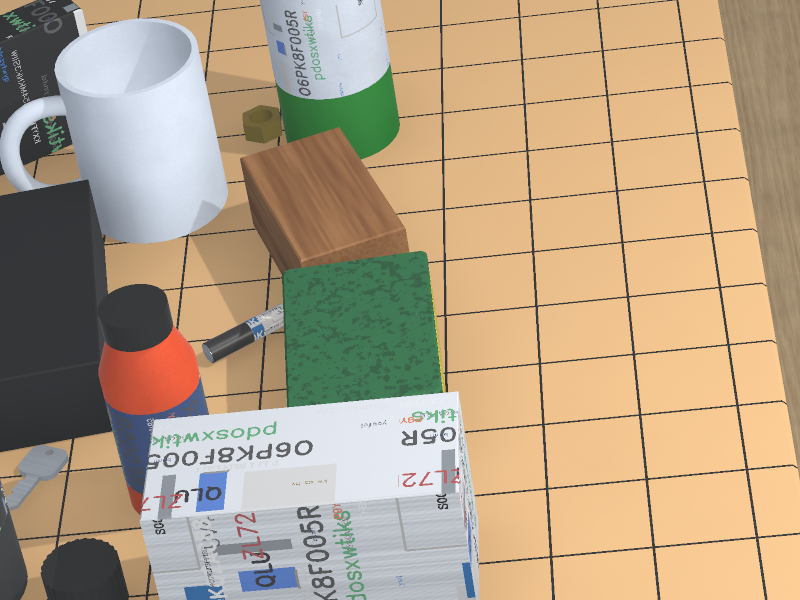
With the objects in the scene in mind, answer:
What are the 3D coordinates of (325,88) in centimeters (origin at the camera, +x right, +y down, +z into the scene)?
(-3.8, -10.6, 136.1)

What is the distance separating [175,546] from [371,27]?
366mm

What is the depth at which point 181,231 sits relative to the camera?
1.355 metres

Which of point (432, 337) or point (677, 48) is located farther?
point (677, 48)

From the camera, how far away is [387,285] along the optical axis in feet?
4.049

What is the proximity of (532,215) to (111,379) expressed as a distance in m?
0.274

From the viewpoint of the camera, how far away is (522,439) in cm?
119.8

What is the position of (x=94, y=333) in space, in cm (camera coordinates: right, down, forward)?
(-13.9, 1.5, 123.2)

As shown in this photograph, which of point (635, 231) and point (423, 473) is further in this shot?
point (635, 231)

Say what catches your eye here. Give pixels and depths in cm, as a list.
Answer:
- sponge [361, 331]: 120.9 cm
- mug [135, 134]: 131.6 cm

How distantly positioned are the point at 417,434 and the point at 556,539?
90 millimetres

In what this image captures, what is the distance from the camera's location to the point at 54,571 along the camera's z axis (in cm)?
113.6

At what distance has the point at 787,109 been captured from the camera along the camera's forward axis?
2620 mm

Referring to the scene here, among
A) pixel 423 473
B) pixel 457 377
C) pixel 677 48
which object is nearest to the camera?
pixel 423 473

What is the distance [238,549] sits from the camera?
1.086 m

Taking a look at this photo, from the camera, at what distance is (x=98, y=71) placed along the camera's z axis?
136.6 centimetres

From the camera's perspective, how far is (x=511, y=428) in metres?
1.205

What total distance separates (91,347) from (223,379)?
0.228 ft
